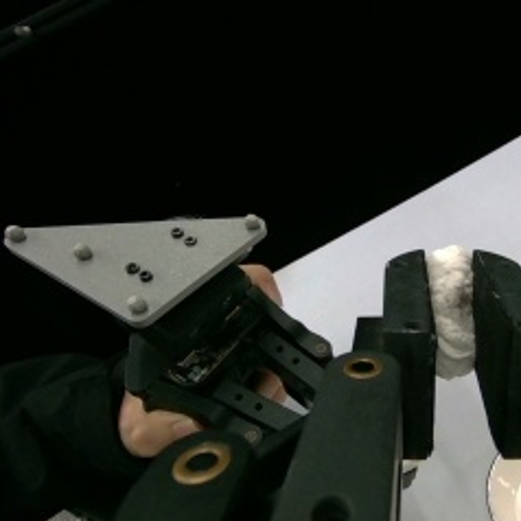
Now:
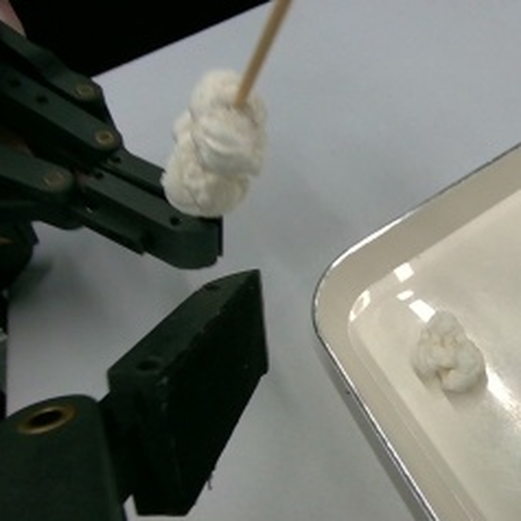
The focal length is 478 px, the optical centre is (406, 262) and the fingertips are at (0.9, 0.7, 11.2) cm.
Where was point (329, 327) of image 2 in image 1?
[500, 509]
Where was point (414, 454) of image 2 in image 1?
out of view
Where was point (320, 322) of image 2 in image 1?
[492, 505]
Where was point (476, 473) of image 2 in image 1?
out of view
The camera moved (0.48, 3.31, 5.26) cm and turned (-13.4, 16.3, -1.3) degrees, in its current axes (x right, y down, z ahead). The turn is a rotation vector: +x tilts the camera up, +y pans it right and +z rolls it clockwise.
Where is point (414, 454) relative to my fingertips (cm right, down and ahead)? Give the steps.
Match in image 1: out of view, so can't triangulate
Estimated depth ≈ 14.8 cm
Right of the camera = (x − centre x) × depth ÷ focal length = (414 − 406) × 14.8 ÷ 478 = 0.2 cm
Down from the camera = (y − centre y) × depth ÷ focal length = (454 − 262) × 14.8 ÷ 478 = 5.9 cm
From the fingertips = (right, down, depth) − fingertips = (0.2, 5.9, 14.8) − (0.9, 0.7, 11.2) = (-0.7, 5.2, 3.6) cm
Between the fingers? no
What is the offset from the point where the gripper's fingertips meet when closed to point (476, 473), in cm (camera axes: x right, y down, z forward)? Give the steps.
Match in image 1: out of view, so can't triangulate
Estimated depth ≈ 14.2 cm
Right of the camera = (x − centre x) × depth ÷ focal length = (476 − 406) × 14.2 ÷ 478 = 2.1 cm
Down from the camera = (y − centre y) × depth ÷ focal length = (473 − 262) × 14.2 ÷ 478 = 6.3 cm
From the fingertips = (right, down, depth) − fingertips = (2.1, 6.3, 14.2) − (0.9, 0.7, 11.2) = (1.2, 5.6, 3.0) cm
Between the fingers? no
